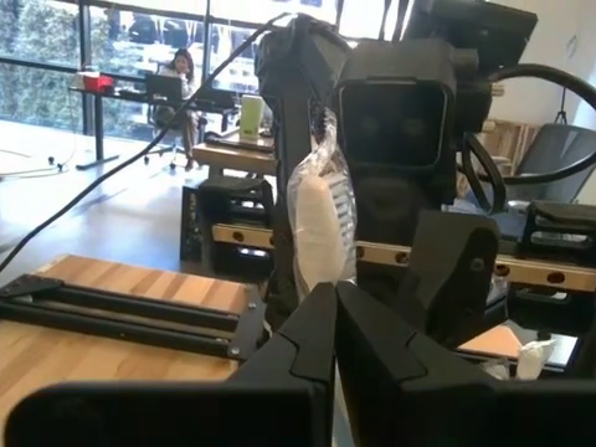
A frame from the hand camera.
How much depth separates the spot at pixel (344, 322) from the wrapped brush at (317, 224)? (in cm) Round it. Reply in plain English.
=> 3 centimetres more distance.
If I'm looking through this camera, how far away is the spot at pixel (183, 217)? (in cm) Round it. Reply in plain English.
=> 244 centimetres from the camera.
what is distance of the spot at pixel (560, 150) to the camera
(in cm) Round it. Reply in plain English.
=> Estimated at 232 centimetres.
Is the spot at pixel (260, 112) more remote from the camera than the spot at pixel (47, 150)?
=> no
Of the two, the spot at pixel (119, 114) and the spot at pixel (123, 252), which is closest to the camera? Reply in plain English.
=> Pretty sure it's the spot at pixel (123, 252).
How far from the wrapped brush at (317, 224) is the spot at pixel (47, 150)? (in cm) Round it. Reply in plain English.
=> They're about 487 centimetres apart.
